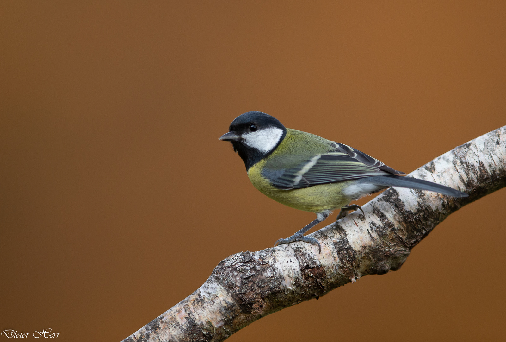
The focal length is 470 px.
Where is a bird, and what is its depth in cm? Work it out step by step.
Location: (312, 170)
Opposite edges: (219, 138), (464, 196)
Apparent span = √((464 − 219)² + (196 − 138)²) = 252 px
Real span ≈ 13.2 cm
Distance from the camera = focal length × real span / apparent span = 470 × 13.2 / 252 = 24.6 cm
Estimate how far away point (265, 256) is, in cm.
21.0
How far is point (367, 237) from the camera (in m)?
0.221
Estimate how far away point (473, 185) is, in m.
0.226
